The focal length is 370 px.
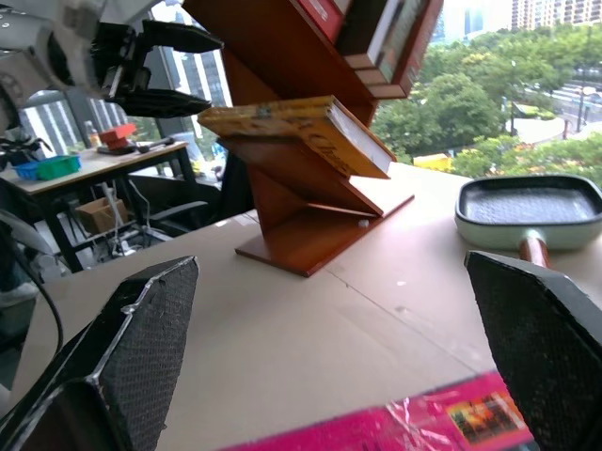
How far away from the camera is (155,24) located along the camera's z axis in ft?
1.227

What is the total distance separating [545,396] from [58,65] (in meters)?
0.456

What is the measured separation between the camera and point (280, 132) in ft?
1.460

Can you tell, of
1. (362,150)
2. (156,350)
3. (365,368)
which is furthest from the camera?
(362,150)

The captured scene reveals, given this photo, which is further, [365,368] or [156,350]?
[365,368]

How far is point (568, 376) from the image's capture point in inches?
2.49

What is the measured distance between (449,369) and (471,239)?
0.220m

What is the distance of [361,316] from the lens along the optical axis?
0.393 meters

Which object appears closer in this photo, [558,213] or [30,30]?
[30,30]

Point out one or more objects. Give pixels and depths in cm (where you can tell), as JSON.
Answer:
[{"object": "bookshelf", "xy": [310, 225]}, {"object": "book", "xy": [301, 127], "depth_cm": 41.0}]

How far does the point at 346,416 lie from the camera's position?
25.4 centimetres

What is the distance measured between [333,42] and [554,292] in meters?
0.452

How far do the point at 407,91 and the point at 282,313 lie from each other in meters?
0.337

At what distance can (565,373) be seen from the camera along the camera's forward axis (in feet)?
0.209

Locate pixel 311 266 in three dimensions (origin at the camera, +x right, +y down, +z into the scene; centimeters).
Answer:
(2.1, 5.4, 48.8)

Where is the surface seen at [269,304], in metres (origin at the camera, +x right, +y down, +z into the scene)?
(-0.031, 0.094, 0.439)

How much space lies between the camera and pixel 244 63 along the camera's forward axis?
1.768 ft

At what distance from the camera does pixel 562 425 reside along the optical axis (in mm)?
64
